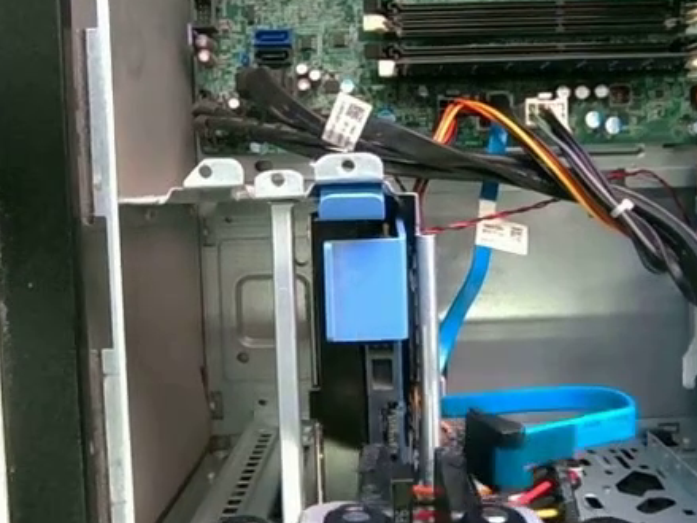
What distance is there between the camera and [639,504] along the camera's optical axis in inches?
10.06

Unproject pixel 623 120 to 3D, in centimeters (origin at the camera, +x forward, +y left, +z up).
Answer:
(28.7, -13.0, 6.7)

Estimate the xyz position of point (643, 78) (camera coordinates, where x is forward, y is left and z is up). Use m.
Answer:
(0.286, -0.140, 0.086)

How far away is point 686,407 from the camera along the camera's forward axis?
0.32m

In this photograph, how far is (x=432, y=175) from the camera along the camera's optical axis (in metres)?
0.24

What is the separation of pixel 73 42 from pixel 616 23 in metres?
0.24

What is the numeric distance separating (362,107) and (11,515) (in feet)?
0.52

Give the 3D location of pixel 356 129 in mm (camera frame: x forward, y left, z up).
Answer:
(227, -3, 48)

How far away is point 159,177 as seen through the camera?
24.3 cm

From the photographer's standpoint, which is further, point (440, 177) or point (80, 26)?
point (440, 177)

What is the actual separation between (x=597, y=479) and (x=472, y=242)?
4.82 inches

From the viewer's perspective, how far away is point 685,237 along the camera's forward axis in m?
0.23

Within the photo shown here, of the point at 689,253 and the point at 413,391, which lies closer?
the point at 413,391

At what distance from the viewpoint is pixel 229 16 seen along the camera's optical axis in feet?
0.95

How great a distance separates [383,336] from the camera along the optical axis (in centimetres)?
16.2

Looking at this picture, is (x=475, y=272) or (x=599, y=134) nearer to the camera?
(x=475, y=272)

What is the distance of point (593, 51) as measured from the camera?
10.88 inches

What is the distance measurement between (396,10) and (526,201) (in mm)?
105

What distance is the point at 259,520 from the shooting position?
11.1cm

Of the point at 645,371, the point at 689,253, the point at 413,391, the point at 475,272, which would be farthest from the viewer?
the point at 645,371

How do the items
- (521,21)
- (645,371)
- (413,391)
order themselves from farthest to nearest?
(645,371), (521,21), (413,391)

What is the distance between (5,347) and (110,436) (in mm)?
32

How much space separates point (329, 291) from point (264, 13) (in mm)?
182
